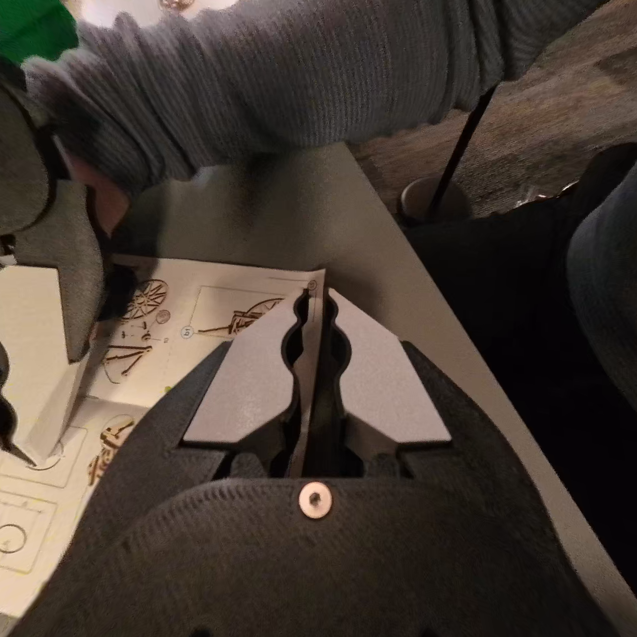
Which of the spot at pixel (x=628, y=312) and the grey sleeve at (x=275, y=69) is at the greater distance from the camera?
the spot at pixel (x=628, y=312)

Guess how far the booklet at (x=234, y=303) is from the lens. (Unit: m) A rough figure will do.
0.16 meters

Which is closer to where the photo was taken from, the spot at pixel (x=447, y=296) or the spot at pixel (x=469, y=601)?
the spot at pixel (x=469, y=601)

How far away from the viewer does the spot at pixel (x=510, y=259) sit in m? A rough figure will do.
0.28 meters

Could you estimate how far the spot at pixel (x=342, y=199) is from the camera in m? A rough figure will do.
0.17 meters

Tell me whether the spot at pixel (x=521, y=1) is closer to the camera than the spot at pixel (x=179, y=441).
nope

